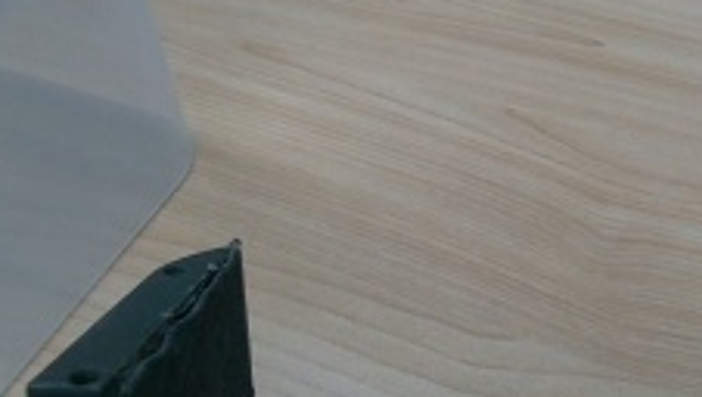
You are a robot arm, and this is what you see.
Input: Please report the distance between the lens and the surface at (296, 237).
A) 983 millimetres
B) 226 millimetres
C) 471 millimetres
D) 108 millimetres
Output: B)
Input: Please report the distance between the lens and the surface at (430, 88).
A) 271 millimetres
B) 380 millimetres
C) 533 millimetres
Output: A)
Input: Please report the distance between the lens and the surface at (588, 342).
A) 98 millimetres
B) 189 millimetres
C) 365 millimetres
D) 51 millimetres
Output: B)
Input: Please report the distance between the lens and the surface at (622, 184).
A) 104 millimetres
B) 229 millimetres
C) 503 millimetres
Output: B)
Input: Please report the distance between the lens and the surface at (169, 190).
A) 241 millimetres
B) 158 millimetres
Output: A)
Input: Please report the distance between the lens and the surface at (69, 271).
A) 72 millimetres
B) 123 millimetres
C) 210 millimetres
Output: C)
